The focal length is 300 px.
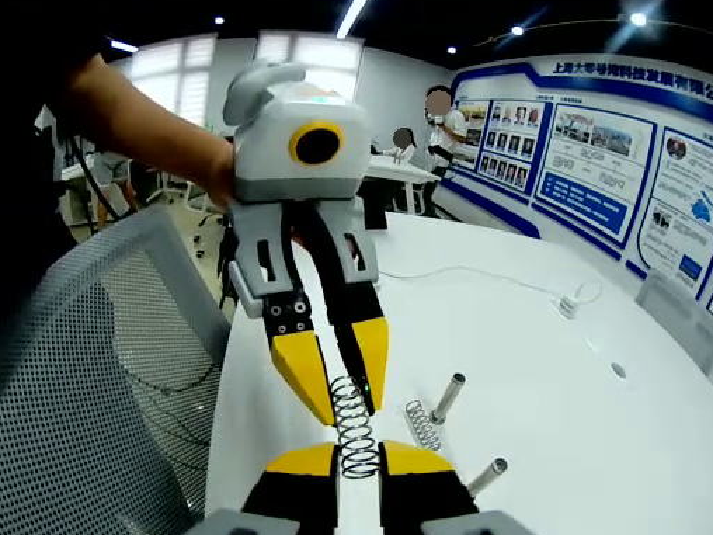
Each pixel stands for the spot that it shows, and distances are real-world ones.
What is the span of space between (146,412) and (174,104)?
5031 mm

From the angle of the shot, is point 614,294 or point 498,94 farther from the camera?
point 498,94

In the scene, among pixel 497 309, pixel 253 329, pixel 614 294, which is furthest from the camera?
pixel 614 294

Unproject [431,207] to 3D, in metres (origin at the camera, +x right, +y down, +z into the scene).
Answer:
(0.745, -0.616, 2.856)

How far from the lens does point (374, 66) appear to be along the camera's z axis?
12.807 ft

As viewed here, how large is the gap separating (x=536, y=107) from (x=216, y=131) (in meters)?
4.344

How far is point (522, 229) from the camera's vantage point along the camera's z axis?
9.087 ft

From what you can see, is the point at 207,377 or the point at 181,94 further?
the point at 181,94

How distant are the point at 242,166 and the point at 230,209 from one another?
2.9 cm

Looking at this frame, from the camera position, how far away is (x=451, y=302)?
452 mm

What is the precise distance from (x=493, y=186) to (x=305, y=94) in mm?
3669

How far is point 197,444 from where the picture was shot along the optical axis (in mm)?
204

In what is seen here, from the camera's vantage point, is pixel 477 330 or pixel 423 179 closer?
pixel 477 330

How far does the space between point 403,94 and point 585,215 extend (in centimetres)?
344.0

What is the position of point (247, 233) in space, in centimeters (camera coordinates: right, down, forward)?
(-5.9, -1.9, 15.3)

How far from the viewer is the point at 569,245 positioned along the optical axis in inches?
84.32

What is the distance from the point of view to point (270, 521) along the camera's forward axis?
4.5 centimetres

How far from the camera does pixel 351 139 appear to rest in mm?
145

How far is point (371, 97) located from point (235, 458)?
16.025ft

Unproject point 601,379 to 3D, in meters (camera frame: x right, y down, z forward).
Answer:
(0.383, 0.160, 0.316)

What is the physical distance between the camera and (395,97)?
164.55 inches

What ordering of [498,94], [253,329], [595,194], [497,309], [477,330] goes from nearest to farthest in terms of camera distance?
[253,329]
[477,330]
[497,309]
[595,194]
[498,94]

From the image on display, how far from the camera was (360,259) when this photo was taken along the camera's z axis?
6.65 inches
